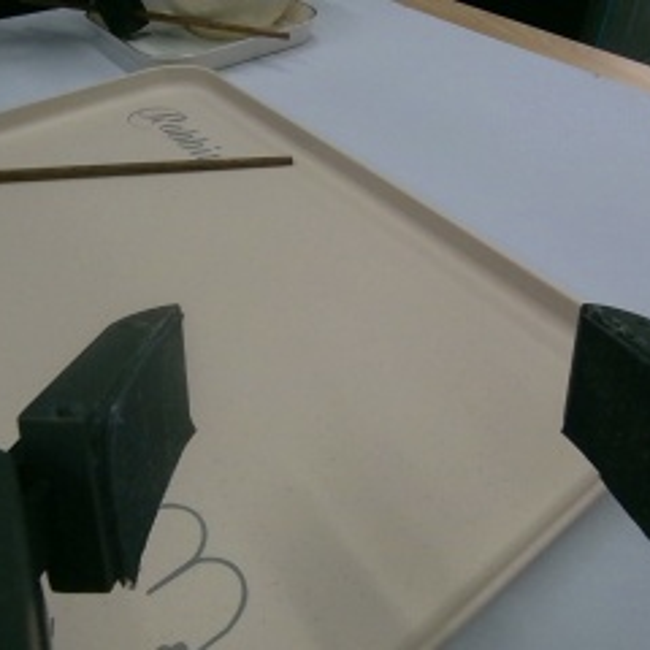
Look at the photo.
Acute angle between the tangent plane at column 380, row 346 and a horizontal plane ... 1 degree
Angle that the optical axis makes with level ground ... 45 degrees
